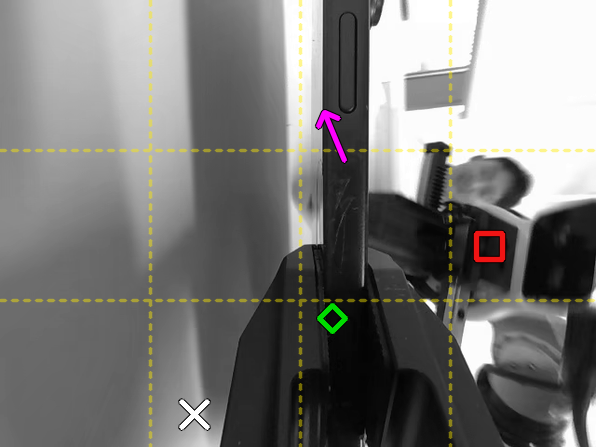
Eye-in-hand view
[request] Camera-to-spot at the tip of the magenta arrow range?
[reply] 7.4 cm
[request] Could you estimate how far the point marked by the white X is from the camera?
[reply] 9.2 cm
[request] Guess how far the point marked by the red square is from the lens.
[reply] 17.0 cm
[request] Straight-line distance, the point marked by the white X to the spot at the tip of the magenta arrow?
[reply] 8.0 cm
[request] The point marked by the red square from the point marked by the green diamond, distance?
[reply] 12.8 cm
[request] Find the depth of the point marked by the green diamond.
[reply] 7.2 cm
